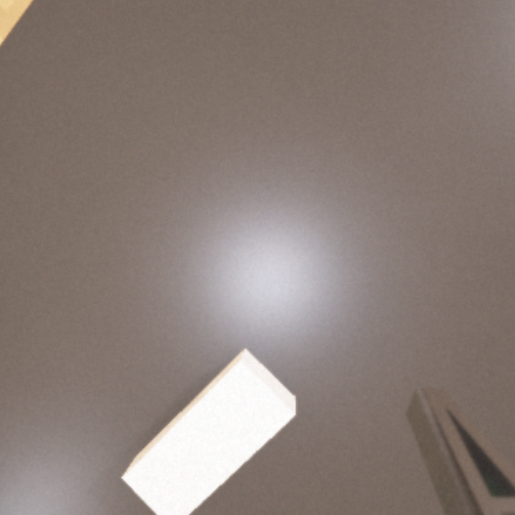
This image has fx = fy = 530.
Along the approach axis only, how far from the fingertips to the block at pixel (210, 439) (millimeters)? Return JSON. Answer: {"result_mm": 96}
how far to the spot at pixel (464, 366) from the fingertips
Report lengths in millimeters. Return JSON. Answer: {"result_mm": 223}
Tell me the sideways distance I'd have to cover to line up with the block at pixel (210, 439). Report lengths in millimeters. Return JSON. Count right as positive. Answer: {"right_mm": 11}
